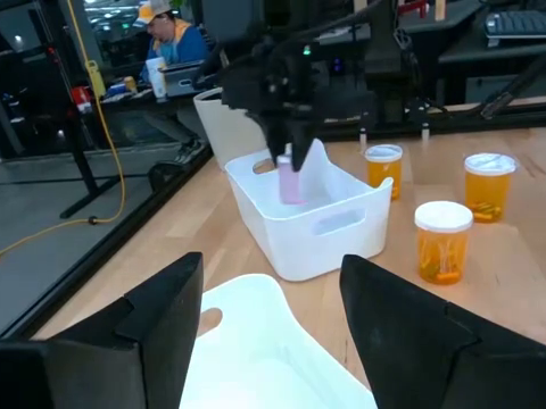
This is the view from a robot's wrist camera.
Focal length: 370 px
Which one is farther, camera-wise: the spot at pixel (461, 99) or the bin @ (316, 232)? the spot at pixel (461, 99)
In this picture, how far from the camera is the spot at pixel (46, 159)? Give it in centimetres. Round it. 421 cm
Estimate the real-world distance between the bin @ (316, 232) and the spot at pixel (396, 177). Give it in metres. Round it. 0.19 m
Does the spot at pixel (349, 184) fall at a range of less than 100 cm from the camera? yes
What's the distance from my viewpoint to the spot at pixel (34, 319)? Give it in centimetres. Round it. 36 cm
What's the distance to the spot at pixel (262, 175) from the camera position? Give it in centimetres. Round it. 52 cm
